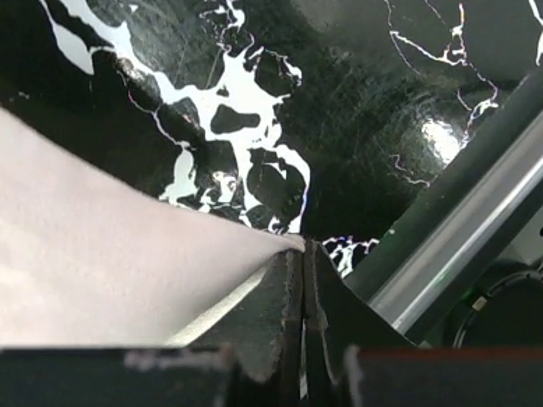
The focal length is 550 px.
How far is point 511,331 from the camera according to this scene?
23.7 cm

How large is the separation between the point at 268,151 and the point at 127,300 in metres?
0.071

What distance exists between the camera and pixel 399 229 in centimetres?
24.5

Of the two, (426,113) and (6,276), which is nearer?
(6,276)

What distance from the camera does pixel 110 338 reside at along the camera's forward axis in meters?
0.172

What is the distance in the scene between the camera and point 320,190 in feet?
0.703

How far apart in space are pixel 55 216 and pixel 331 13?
112 millimetres

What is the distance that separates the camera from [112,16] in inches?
6.35

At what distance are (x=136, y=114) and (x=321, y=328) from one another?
112 millimetres

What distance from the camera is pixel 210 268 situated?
6.59 inches

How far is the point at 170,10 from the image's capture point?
16.7 cm

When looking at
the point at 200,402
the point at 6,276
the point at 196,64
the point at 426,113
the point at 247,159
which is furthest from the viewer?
the point at 426,113

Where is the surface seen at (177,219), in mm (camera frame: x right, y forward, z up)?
(-27, 160, -4)

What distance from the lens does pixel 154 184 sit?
18.6cm

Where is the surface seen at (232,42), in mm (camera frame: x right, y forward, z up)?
(-13, 178, 53)

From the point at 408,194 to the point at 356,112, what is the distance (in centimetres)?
4.9

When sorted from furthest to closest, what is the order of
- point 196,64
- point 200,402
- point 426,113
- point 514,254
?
1. point 514,254
2. point 426,113
3. point 196,64
4. point 200,402

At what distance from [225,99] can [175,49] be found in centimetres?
2.4

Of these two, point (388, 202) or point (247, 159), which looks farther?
point (388, 202)

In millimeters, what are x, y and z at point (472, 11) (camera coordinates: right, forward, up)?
(81, 211, 77)

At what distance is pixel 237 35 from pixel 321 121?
0.046 m

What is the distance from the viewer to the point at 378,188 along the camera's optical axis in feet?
0.741

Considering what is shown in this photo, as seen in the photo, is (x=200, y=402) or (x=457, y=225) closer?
(x=200, y=402)
